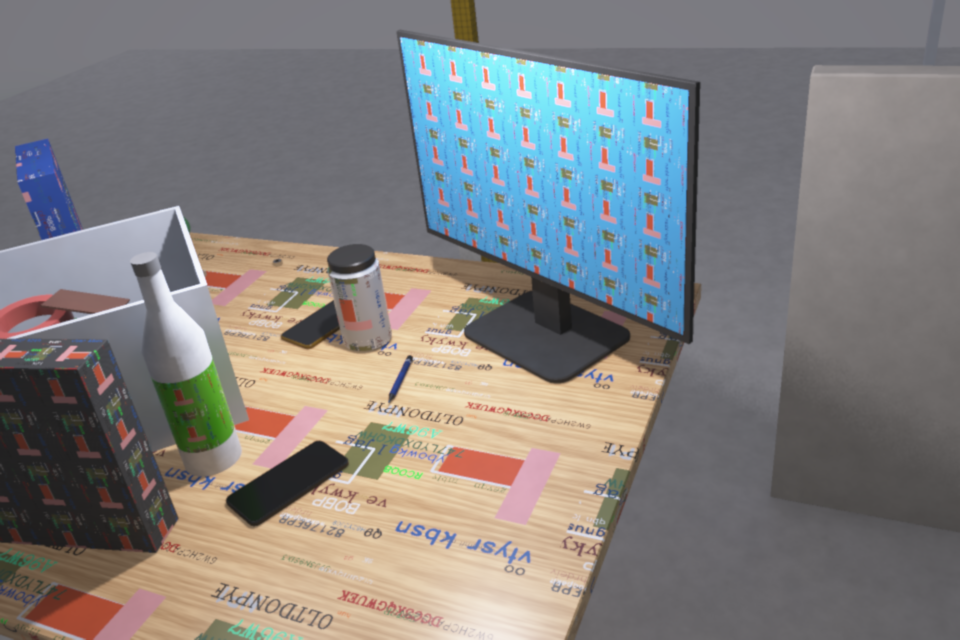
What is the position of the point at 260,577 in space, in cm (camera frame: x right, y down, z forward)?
(-24.5, 28.7, 95.2)

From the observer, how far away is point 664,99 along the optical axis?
0.942 metres

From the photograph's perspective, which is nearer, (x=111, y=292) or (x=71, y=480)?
(x=71, y=480)

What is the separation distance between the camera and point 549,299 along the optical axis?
1.273 meters

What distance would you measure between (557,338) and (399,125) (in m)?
3.491

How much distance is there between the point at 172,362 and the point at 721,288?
2.119 meters

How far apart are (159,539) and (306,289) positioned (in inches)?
23.88

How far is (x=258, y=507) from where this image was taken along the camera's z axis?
3.406ft

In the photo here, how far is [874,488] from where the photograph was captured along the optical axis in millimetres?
1851

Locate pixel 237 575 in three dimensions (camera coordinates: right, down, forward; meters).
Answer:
(-0.272, 0.287, 0.959)

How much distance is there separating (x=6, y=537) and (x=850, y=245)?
143.9cm

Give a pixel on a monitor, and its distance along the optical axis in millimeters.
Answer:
(559, 192), 1140 millimeters

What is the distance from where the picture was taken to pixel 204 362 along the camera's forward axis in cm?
104.9

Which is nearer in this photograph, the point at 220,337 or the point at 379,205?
the point at 220,337

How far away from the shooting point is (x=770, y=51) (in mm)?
4994

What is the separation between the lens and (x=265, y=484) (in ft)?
3.520

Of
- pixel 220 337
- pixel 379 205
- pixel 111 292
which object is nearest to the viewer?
pixel 220 337

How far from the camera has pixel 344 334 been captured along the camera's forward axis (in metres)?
1.317
